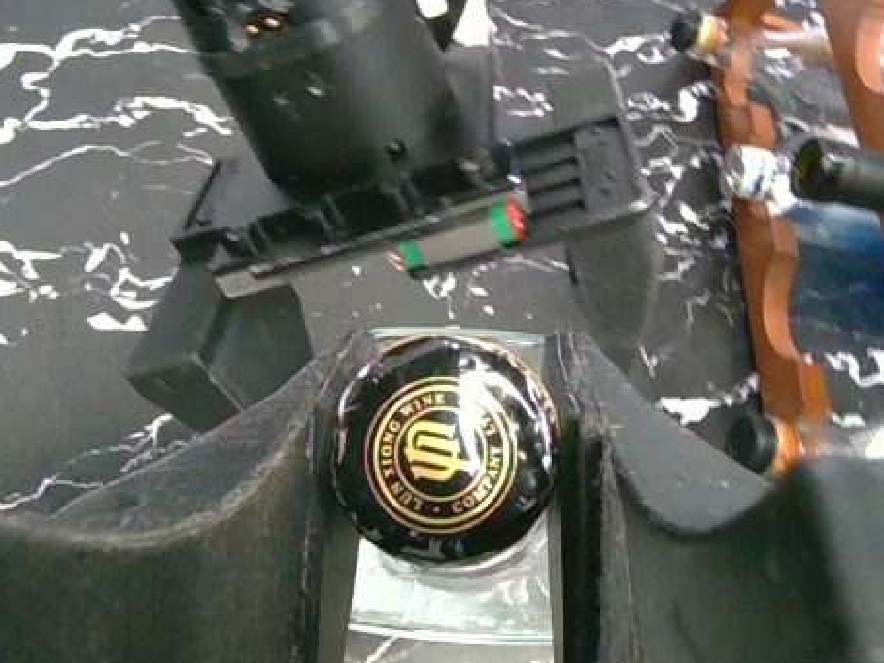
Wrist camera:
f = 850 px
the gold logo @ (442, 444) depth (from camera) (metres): 0.11
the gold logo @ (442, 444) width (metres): 0.02
